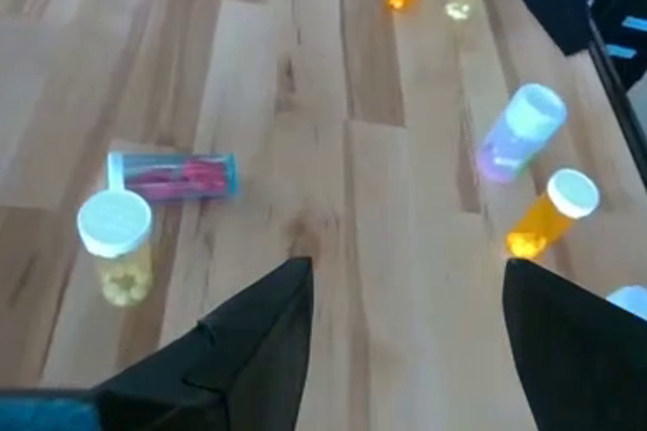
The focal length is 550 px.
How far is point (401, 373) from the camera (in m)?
0.273
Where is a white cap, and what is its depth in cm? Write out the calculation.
Pixel: (114, 220)
Edges: (114, 190), (114, 257)
Size in the image = 257 - 190 = 67 px
Real size ≈ 2.8 cm
Depth = focal length · real size / size in the image = 550 · 2.8 / 67 = 23.0 cm
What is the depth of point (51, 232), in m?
0.265
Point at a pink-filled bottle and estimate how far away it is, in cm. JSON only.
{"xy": [530, 119], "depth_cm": 32.3}
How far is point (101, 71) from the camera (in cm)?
33.0
